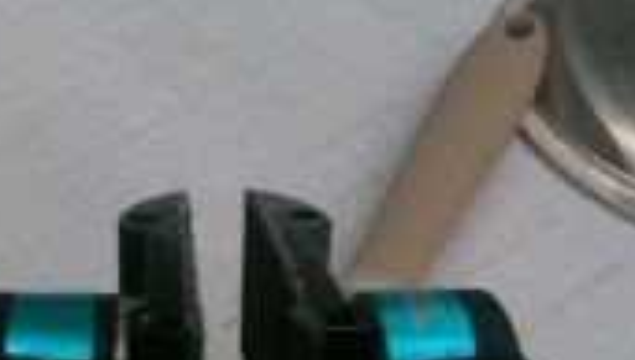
<question>Tell me the distance from the viewpoint to the spot at pixel (105, 343). Answer in cm.</question>
<answer>7.8</answer>
<question>Guess how far the spot at pixel (180, 113) is from the lens. Answer in cm.</question>
<answer>25.3</answer>
<question>Tell me: the spot at pixel (217, 254) or the spot at pixel (499, 354), which is nearer the camera?</question>
<answer>spot at pixel (499, 354)</answer>
<question>Does the camera see the spot at pixel (124, 98) at a greater distance than the spot at pixel (540, 298)?</question>
<answer>yep</answer>
